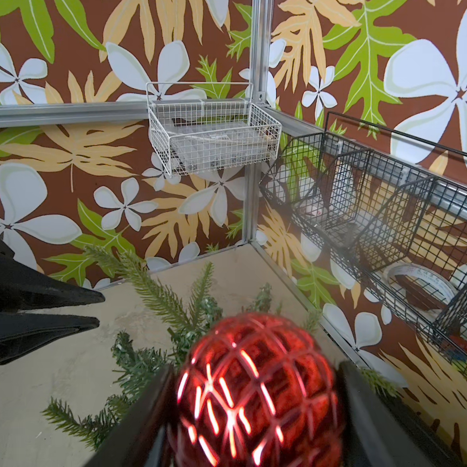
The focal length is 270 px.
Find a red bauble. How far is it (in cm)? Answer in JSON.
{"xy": [260, 413], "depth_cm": 6.5}
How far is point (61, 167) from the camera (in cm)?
57.1
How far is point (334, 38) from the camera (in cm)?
48.1
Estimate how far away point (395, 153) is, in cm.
43.0
